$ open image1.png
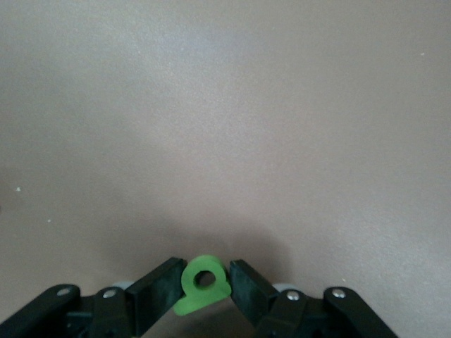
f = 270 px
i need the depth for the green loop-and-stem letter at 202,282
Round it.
That's 0.15 m.
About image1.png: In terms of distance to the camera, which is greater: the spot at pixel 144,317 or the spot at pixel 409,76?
The spot at pixel 409,76 is farther.
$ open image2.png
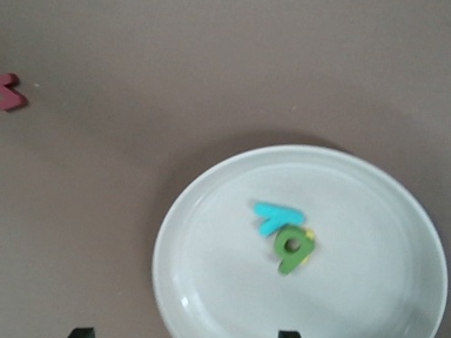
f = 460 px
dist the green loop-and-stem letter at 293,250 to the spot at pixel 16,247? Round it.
I'd say 0.23 m.
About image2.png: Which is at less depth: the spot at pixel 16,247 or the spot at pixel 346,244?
It looks like the spot at pixel 346,244 is nearer.
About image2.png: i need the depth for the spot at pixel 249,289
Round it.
That's 0.34 m.
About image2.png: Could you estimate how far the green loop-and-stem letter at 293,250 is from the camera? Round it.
That's 0.31 m.
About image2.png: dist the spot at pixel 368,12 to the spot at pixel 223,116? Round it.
Just about 0.11 m.
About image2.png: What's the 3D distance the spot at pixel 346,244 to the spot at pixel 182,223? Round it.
Roughly 0.11 m.
